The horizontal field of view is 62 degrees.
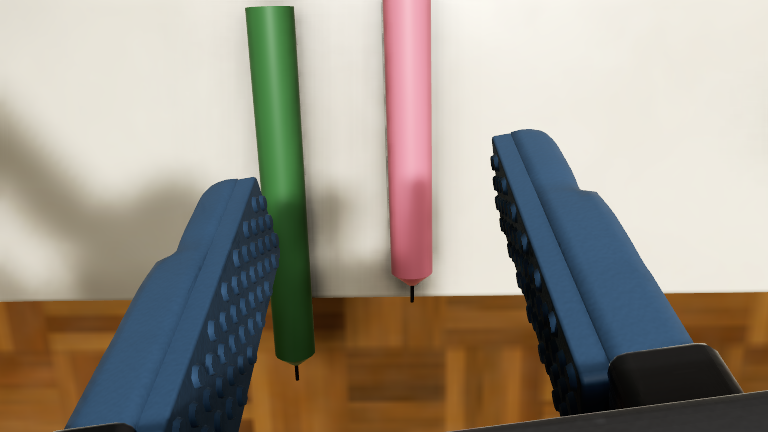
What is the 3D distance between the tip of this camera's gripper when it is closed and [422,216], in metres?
0.152

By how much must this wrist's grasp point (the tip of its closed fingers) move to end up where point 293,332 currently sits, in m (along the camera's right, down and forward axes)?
(-0.040, 0.056, 0.166)

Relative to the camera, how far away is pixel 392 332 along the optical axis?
798 millimetres

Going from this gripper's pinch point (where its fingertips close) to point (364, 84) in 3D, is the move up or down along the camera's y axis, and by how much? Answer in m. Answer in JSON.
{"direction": "up", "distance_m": 0.053}

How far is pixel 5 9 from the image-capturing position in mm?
269

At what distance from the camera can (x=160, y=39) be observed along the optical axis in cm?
27.1

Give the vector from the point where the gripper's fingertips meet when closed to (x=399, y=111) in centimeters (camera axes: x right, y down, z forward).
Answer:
(0.7, -3.9, 13.9)

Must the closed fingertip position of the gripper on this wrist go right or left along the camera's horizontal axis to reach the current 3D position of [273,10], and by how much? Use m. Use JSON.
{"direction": "left", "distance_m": 0.043}

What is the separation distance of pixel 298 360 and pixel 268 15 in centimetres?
15.0

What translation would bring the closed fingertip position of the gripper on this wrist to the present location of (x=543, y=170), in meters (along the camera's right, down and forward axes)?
(0.025, -0.003, -0.022)

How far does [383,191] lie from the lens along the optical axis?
11.32 inches

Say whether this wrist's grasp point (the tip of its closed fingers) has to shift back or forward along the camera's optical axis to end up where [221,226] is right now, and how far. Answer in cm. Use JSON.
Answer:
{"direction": "back", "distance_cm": 1.7}

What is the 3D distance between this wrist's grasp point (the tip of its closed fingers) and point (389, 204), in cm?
15.6

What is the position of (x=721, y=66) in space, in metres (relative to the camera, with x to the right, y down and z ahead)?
(0.143, -0.063, 0.270)

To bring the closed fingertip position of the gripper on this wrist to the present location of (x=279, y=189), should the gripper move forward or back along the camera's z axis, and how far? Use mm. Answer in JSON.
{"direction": "forward", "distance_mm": 148}

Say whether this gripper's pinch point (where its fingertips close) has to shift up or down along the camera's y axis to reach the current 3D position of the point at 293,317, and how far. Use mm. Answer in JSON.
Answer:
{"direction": "down", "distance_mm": 49}

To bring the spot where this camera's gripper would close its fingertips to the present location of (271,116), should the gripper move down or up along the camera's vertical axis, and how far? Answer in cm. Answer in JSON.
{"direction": "up", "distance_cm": 3.7}

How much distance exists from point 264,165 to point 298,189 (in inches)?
0.69

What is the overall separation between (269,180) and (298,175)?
1.2 centimetres

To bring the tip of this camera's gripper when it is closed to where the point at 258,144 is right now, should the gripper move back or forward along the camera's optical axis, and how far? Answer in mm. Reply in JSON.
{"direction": "forward", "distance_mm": 147}
